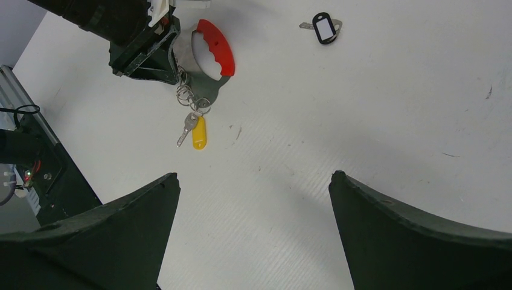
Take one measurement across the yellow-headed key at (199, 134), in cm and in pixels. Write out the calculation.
Real size: about 4.7 cm
Opposite edges: (198, 117), (200, 149)
Apparent size = sqrt((200 - 198)^2 + (149 - 117)^2) = 32 px
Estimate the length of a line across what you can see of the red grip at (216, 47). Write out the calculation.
Real size: about 2.9 cm
Opposite edges: (210, 51), (227, 41)
Apparent size = sqrt((227 - 210)^2 + (51 - 41)^2) = 20 px
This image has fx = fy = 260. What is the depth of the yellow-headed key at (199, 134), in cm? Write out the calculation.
Depth = focal length * real size / apparent size = 260 * 4.7 / 32 = 38.2 cm
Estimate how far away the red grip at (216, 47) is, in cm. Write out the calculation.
Depth = focal length * real size / apparent size = 260 * 2.9 / 20 = 37.7 cm
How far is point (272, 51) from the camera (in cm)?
34.7
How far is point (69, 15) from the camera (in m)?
0.243
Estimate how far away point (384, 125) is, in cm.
27.7
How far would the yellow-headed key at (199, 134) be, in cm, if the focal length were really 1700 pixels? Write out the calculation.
Depth = focal length * real size / apparent size = 1700 * 4.7 / 32 = 249.7 cm
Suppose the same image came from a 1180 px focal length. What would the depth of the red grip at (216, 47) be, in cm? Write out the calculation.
Depth = focal length * real size / apparent size = 1180 * 2.9 / 20 = 171.1 cm
